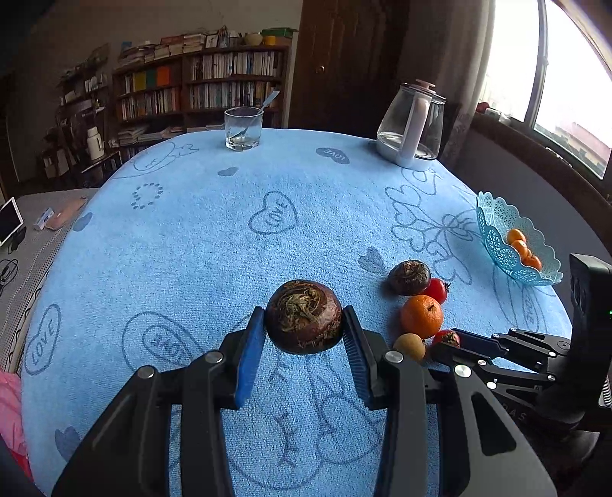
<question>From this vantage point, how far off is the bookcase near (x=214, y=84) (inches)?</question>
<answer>55.9 inches</answer>
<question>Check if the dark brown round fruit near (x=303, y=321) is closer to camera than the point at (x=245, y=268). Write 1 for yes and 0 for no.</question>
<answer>1</answer>
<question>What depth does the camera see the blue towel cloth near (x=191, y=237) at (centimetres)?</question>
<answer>23.2 centimetres</answer>
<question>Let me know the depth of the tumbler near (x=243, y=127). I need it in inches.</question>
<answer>15.3 inches</answer>
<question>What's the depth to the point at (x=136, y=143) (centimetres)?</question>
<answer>160.6 centimetres</answer>
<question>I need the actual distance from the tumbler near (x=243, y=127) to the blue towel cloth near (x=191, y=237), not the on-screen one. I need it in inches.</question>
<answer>10.6 inches</answer>
